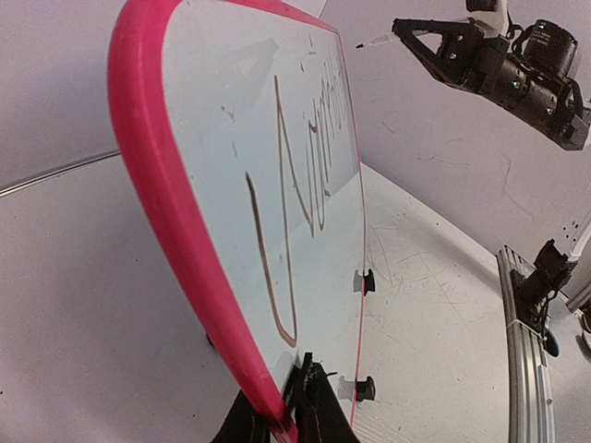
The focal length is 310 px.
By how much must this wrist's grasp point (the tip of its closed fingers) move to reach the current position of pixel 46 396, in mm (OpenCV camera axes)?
(-190, 90, 75)

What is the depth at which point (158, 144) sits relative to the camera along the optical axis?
0.039 m

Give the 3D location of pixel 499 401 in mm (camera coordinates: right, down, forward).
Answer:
(298, 262, 320)

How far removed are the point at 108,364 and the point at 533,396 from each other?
22.20 inches

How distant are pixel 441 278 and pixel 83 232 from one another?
55.4 centimetres

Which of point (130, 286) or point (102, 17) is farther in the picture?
point (102, 17)

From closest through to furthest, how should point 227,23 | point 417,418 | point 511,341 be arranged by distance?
point 227,23 → point 417,418 → point 511,341

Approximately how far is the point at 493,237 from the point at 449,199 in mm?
162

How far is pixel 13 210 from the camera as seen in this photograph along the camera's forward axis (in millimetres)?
278

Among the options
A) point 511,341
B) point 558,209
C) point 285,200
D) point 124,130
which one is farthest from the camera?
point 558,209

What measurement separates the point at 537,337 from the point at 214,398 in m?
0.606

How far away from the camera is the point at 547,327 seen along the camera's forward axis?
474 mm

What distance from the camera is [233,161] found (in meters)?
0.063

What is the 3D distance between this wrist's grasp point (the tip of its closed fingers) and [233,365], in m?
0.043

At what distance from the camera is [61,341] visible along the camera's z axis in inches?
8.26

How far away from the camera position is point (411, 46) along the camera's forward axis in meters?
0.263

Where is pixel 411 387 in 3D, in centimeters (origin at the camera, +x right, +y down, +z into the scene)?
(14.2, 19.7, 30.6)

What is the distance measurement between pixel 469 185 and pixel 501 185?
0.283 feet

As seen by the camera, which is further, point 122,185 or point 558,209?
point 558,209

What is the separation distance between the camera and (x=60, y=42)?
28.7 cm

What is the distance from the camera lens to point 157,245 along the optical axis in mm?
342

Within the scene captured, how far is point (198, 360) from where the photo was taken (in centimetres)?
25.6

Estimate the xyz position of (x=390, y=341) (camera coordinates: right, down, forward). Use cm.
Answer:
(12.6, 15.5, 35.2)

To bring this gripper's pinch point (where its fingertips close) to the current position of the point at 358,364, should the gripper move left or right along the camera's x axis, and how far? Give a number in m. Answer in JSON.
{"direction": "right", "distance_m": 0.077}

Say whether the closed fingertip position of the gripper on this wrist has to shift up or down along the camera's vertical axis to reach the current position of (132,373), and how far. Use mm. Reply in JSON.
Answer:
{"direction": "down", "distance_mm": 81}

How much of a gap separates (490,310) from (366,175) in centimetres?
41.8

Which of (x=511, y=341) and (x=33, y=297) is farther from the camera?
(x=511, y=341)
